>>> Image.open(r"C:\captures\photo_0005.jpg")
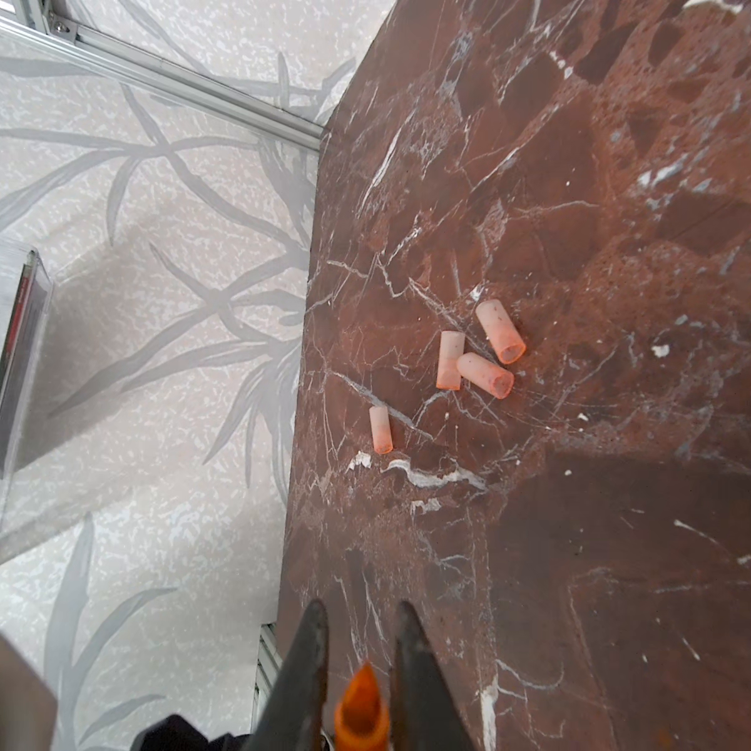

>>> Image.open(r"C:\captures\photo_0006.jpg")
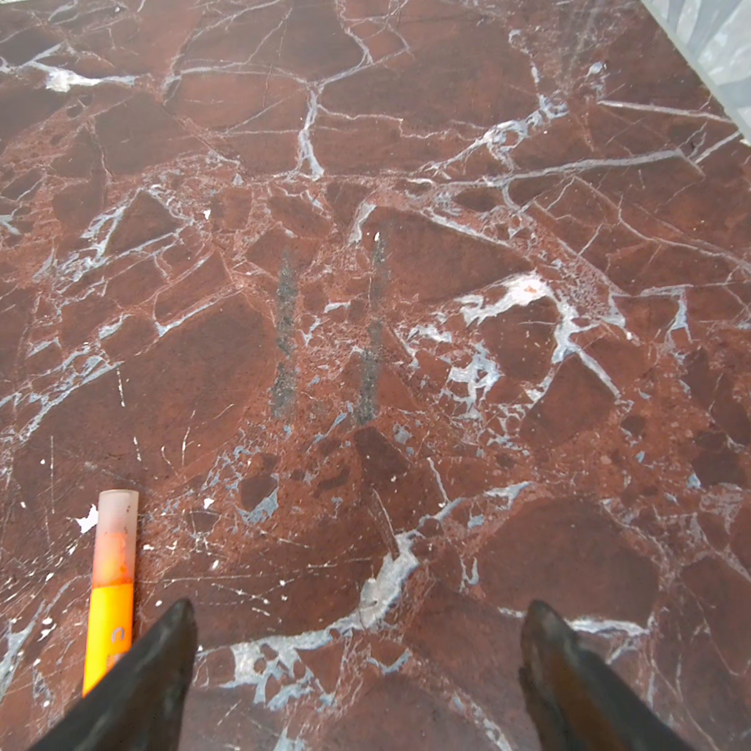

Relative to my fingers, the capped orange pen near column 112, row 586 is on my left.
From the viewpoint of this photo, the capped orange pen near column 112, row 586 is seventeen centimetres away.
